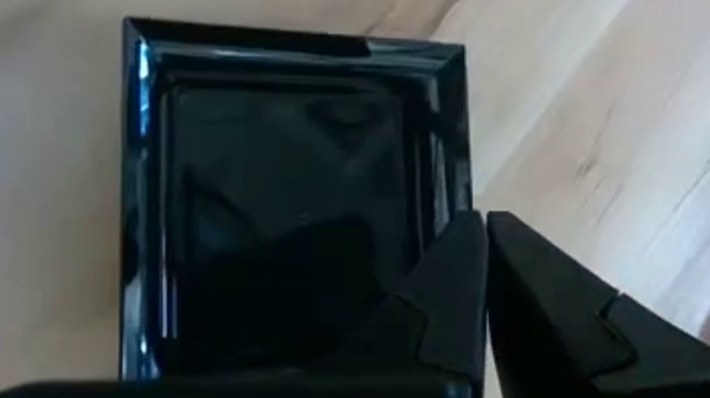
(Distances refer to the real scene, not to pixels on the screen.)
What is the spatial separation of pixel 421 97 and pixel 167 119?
1.83 inches

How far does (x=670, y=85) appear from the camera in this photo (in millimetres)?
169

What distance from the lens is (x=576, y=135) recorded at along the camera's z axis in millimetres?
157

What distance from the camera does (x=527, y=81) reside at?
5.98 inches

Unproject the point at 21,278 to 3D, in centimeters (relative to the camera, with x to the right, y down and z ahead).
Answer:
(-5.3, 1.2, 11.4)

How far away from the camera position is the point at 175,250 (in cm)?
11.7

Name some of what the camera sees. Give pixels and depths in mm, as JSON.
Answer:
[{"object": "square plate", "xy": [280, 212], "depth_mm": 123}]

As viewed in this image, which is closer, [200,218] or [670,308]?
[200,218]

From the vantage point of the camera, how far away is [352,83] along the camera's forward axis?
12.3 centimetres

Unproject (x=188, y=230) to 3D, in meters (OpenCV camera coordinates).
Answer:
(-0.028, 0.005, 0.118)

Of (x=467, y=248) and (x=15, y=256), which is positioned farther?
(x=15, y=256)

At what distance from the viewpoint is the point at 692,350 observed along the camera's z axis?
0.203ft

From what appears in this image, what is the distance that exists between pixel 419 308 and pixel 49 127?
0.076 metres

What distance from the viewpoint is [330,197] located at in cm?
12.6

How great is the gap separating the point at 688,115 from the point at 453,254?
120mm

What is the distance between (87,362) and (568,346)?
0.275 feet

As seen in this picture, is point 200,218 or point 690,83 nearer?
point 200,218

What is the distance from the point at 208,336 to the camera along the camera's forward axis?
0.119 m
